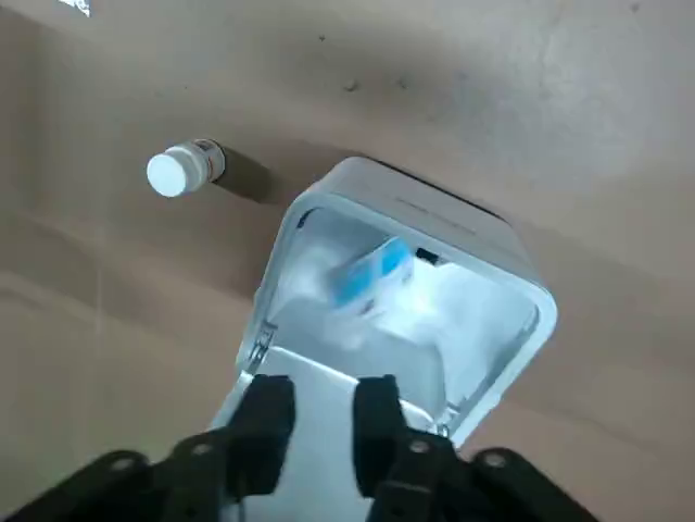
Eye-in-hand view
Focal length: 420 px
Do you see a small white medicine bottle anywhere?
Yes
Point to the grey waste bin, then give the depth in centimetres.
<434, 212>, 24.4 cm
